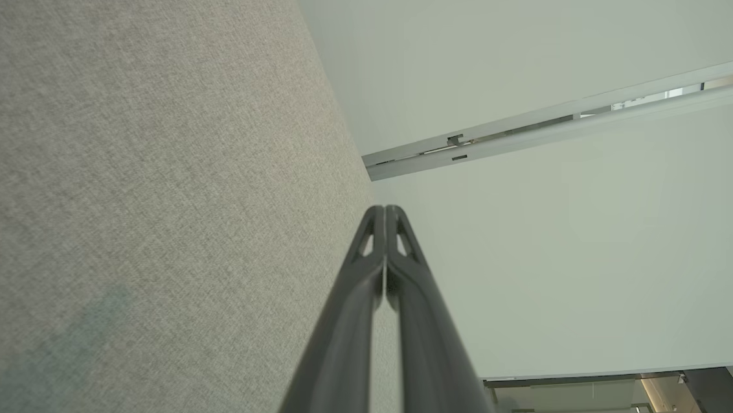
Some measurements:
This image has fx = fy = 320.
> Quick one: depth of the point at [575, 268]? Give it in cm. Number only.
85.7
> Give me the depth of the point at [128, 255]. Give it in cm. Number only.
14.4
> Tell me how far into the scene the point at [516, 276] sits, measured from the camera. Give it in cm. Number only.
91.2
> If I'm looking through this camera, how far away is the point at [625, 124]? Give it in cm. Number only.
63.3
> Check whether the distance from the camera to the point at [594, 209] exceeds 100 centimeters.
No.
